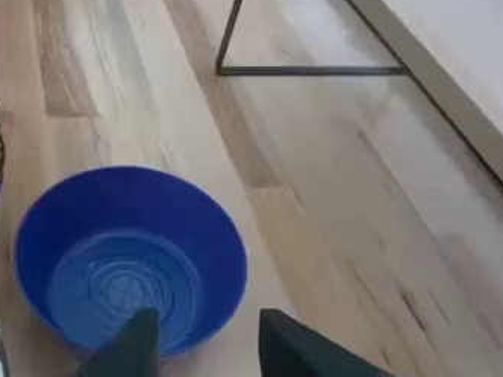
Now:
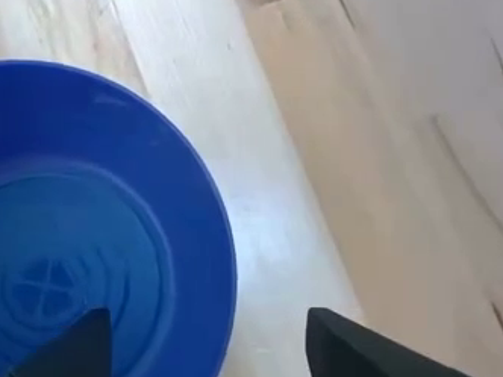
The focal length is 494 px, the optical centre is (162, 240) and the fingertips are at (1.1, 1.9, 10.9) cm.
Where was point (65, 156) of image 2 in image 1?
[148, 228]
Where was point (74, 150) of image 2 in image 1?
[156, 221]
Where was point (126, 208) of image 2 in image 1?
[177, 260]
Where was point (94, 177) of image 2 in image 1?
[161, 243]
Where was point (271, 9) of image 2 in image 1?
[260, 191]
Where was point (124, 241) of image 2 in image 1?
[174, 277]
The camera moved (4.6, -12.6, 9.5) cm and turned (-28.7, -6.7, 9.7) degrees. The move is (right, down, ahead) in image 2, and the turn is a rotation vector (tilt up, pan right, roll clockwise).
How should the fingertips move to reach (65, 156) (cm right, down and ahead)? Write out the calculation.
In image 1: (148, 228)
Lens distortion: small
With the camera's turn undone = (148, 228) rotated by (28.7, 6.7, -9.7) degrees = (183, -48)
Disparity in y = -48 - 156 = -204 px
Pixels from centre = -48 - 240 = -288 px
Depth = (focal length * move down - pixels from centre * move ahead) / disparity = (494 * (-12.6) - (-288) * 9.5) / (-204) = (-6224.4 - (-2736)) / (-204) = -3488.4 / (-204) = 17.1 cm
Right of the camera = (x - centre x) * depth / focal length = (65 - 162) * 17.1 / 494 = -3.4 cm
Down from the camera = (y - centre y) * depth / focal length = (156 - 240) * 17.1 / 494 = -2.9 cm
From the fingertips = (right, down, depth) - fingertips = (-3.4, -2.9, 17.1) - (1.1, 1.9, 10.9) = (-4.5, -4.8, 6.2) cm
Between the fingers? no
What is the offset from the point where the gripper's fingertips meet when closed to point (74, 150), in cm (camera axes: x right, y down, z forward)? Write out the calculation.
In image 1: (156, 221)
Lens distortion: small
With the camera's turn undone = (156, 221) rotated by (28.7, 6.7, -9.7) degrees = (191, -59)
Disparity in y = -59 - 150 = -209 px
Pixels from centre = -59 - 240 = -299 px
Depth = (focal length * move down - pixels from centre * move ahead) / disparity = (494 * (-12.6) - (-299) * 9.5) / (-209) = (-6224.4 - (-2840.5)) / (-209) = -3383.9 / (-209) = 16.2 cm
Right of the camera = (x - centre x) * depth / focal length = (74 - 162) * 16.2 / 494 = -2.9 cm
Down from the camera = (y - centre y) * depth / focal length = (150 - 240) * 16.2 / 494 = -3.0 cm
From the fingertips = (right, down, depth) - fingertips = (-2.9, -3.0, 16.2) - (1.1, 1.9, 10.9) = (-4.0, -4.9, 5.3) cm
Between the fingers? no
